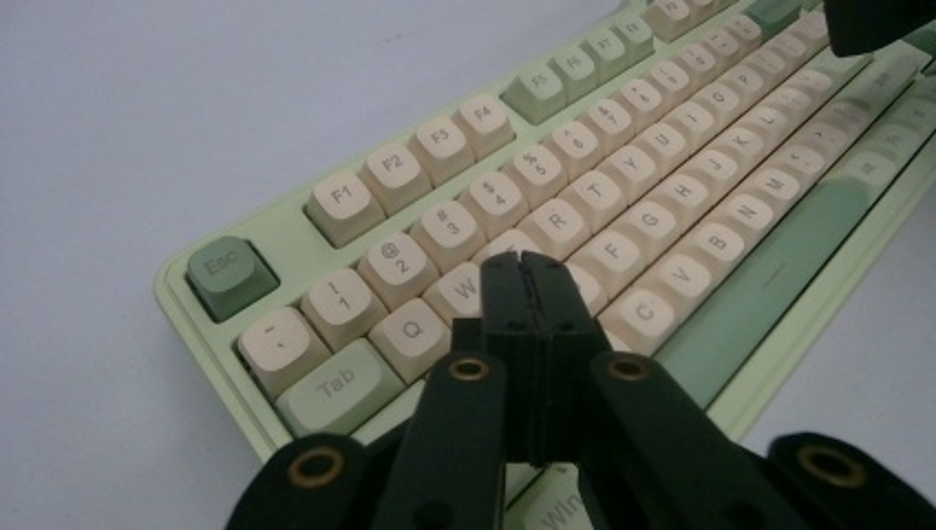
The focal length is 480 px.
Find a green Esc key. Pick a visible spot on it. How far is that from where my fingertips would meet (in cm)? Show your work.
Where the fingertips would meet: pixel (509, 297), depth ≈ 11.4 cm
Green Esc key: pixel (232, 279), depth ≈ 12.6 cm
Ahead = object depth − fingertip depth = 12.6 − 11.4 = 1.2 cm
Right of the fingertips ≈ -7.2 cm
Down from the fingertips ≈ -0.4 cm
Straight-line distance = √(ahead² + right² + down²) = √(1.2² + (-7.2)² + (-0.4)²) = 7.3 cm
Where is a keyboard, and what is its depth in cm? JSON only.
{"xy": [694, 155], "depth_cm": 17.7}
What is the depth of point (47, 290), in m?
0.164
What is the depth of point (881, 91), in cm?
19.6
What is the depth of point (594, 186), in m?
0.158
